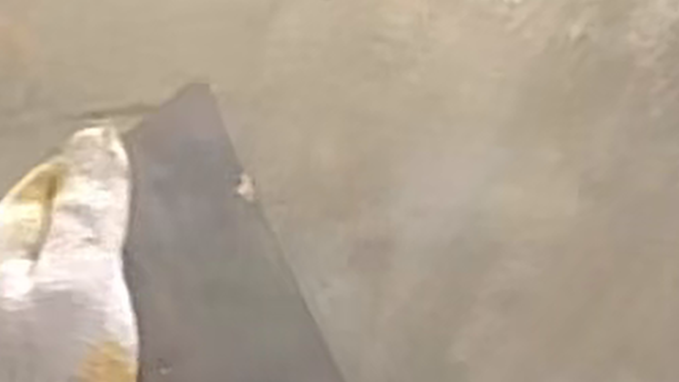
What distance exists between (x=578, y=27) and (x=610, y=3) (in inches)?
2.15

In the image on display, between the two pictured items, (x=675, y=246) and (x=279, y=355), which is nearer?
(x=279, y=355)

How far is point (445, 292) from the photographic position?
1473 millimetres

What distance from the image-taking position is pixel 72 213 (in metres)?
0.416

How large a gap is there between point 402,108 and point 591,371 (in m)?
0.405

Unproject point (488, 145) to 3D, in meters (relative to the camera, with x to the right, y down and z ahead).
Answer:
(0.187, -0.058, 1.518)

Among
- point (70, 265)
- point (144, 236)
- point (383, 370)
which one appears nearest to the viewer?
point (70, 265)

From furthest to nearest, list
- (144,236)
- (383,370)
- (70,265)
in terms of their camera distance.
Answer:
(383,370), (144,236), (70,265)

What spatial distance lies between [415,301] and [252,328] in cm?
103.0

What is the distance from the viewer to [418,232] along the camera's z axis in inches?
58.87

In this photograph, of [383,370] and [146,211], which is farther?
[383,370]

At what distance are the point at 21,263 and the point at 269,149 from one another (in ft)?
3.605

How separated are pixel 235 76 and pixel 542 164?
1.305ft

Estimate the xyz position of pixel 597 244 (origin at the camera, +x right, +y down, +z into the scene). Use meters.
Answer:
(0.321, 0.066, 1.485)

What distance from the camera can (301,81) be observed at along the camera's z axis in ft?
5.059

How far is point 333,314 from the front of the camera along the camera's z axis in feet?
4.758

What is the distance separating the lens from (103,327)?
0.402 meters

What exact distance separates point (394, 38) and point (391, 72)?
45mm

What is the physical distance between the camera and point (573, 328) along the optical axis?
1462mm

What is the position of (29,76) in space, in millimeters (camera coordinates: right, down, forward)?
(-381, -139, 1546)

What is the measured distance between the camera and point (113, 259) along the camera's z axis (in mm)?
417

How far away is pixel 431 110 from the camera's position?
1.538 metres

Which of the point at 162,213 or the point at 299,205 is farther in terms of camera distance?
the point at 299,205
